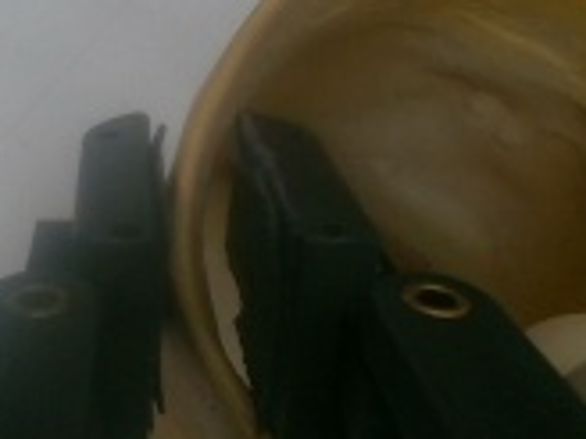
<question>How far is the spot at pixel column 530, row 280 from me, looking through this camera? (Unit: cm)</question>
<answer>16.2 centimetres</answer>
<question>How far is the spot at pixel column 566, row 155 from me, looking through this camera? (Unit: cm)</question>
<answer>15.5 centimetres</answer>
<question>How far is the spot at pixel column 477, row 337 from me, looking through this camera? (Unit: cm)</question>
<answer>7.3 centimetres</answer>
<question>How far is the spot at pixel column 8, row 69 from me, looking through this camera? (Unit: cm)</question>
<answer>16.5 centimetres</answer>
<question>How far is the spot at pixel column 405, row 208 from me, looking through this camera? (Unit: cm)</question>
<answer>16.6 centimetres</answer>
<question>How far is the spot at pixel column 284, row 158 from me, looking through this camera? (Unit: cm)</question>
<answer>9.7 centimetres</answer>
